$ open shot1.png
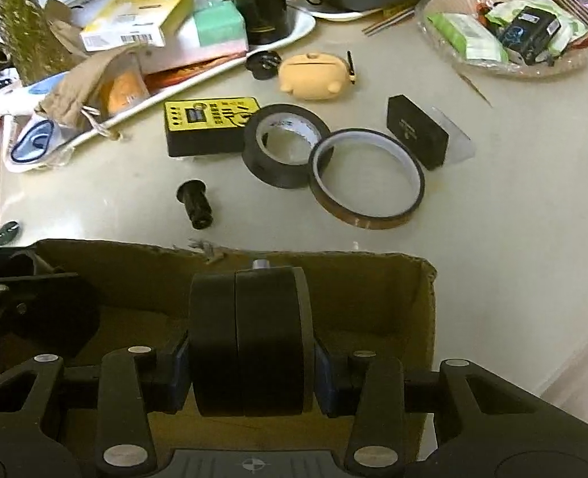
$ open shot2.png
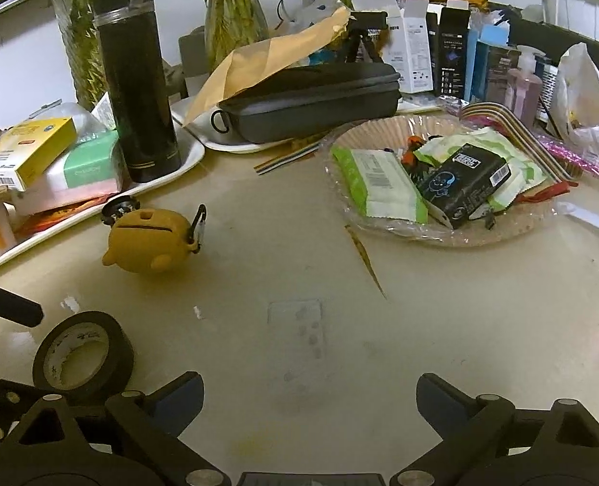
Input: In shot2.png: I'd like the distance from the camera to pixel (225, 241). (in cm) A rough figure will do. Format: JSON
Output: {"value_cm": 29}
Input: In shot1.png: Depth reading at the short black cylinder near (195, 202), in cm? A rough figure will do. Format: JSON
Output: {"value_cm": 31}
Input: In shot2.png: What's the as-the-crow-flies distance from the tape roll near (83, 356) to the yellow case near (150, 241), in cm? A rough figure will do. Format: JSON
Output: {"value_cm": 9}
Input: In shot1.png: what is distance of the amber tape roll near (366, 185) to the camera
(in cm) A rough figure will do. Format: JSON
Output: {"value_cm": 32}
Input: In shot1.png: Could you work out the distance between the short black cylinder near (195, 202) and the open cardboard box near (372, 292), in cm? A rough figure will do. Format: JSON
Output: {"value_cm": 17}
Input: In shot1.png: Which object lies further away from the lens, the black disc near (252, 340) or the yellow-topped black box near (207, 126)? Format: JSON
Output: {"value": "yellow-topped black box"}
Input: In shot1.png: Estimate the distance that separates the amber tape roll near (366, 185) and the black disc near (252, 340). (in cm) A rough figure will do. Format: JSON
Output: {"value_cm": 24}
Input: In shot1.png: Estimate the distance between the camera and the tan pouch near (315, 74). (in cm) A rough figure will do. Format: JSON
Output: {"value_cm": 38}
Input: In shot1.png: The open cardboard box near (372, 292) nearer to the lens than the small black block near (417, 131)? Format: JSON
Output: {"value": true}
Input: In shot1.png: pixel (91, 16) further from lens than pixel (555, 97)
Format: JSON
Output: {"value": true}
